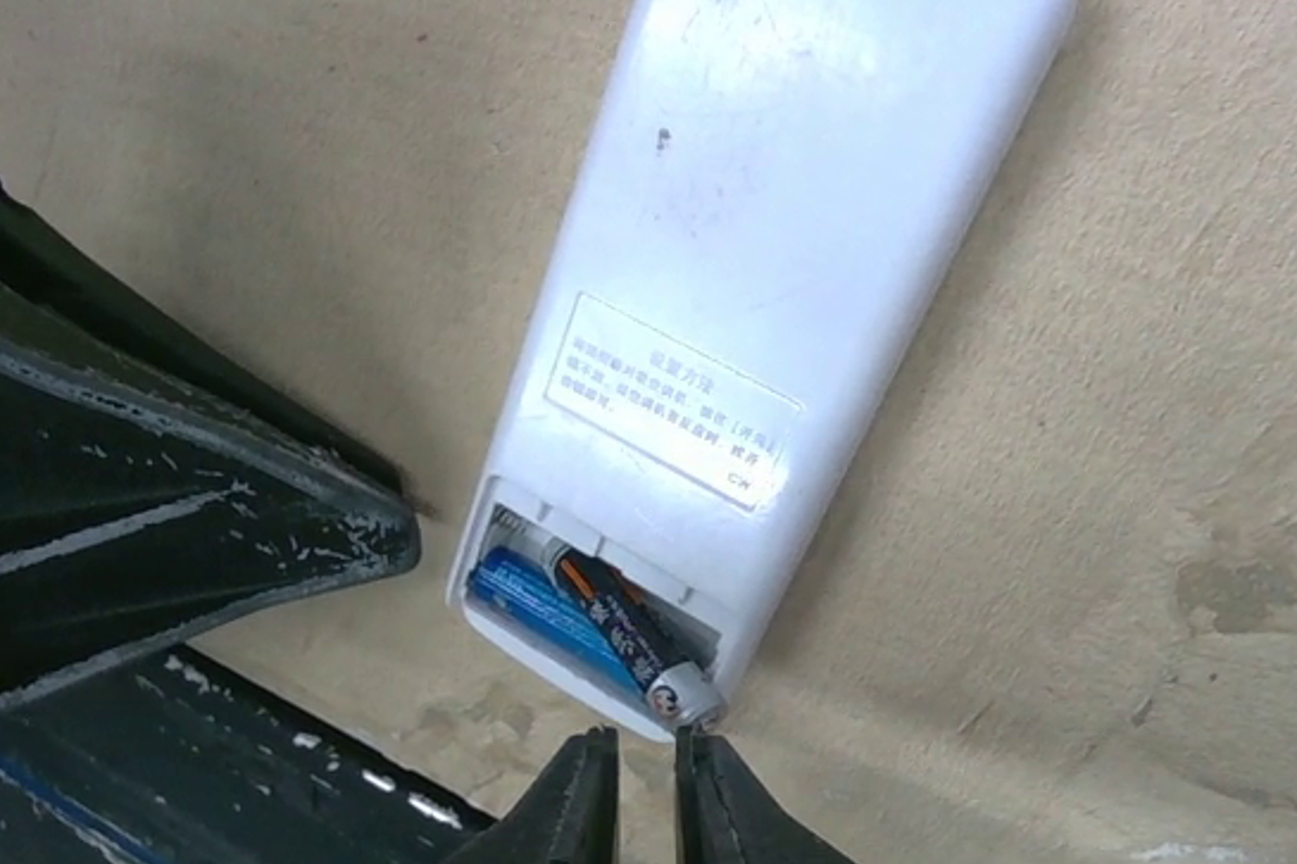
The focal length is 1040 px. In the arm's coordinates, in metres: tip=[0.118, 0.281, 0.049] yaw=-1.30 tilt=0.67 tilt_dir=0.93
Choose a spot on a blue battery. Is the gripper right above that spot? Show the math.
Blue battery: pixel (512, 584)
Where the gripper would land: (698, 697)
Error right in the image ≈ -0.039 m
Error up in the image ≈ 0.011 m
Image right, in the arm's axes = (cos(yaw), sin(yaw)) = (cos(-1.30), sin(-1.30)) = (0.267, -0.964)
Image up, in the arm's axes = (-sin(yaw), cos(yaw)) = (0.964, 0.267)
Move = error right × image right + error up × image up = -0.039 × (0.267, -0.964) + 0.011 × (0.964, 0.267) = (0.000, 0.041) m
New position = tip + move = (0.118, 0.281) + (0.000, 0.041) = (0.118, 0.322) m
Distance to move = √(0.000² + 0.041²) = 0.041 m
Lined up (within 0.02 m)? 0.041 ≥ 0.02, so no
